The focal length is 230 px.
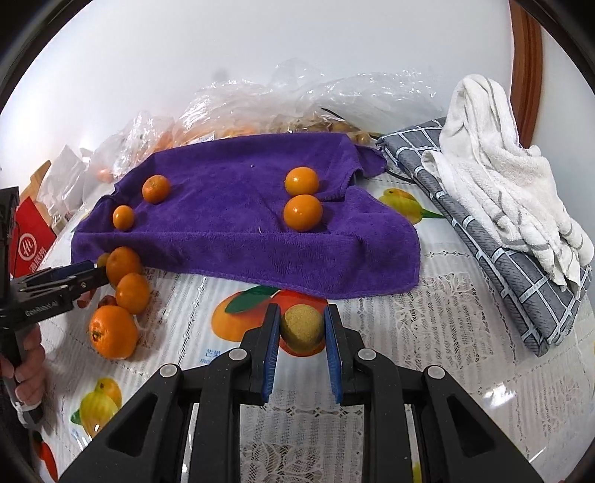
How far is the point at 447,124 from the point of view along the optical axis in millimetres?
247

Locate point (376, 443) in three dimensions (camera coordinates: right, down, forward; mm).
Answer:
(18, 46, 39)

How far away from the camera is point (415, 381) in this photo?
64mm

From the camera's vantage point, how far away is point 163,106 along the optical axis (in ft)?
1.193

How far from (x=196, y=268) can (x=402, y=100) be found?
33.3cm

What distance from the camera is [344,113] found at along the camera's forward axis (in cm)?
31.6

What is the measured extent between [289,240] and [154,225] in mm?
183

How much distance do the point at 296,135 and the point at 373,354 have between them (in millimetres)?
289

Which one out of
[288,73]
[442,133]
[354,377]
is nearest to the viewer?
[354,377]

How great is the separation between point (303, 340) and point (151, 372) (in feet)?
0.394

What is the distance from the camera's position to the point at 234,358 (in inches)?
2.84

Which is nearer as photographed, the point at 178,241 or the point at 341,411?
the point at 341,411

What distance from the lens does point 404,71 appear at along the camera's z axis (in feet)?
0.798

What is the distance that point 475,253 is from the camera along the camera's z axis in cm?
16.5

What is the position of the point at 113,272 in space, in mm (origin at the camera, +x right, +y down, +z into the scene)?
(-171, 17, 155)

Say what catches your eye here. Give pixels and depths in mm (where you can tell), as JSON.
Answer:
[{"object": "folded grey checked cloth", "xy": [521, 268]}, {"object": "red carton", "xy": [32, 238]}, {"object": "white striped towel", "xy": [498, 178]}, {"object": "bench", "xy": [428, 334], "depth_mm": 131}]

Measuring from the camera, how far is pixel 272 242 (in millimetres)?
150

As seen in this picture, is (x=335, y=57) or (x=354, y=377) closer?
(x=354, y=377)
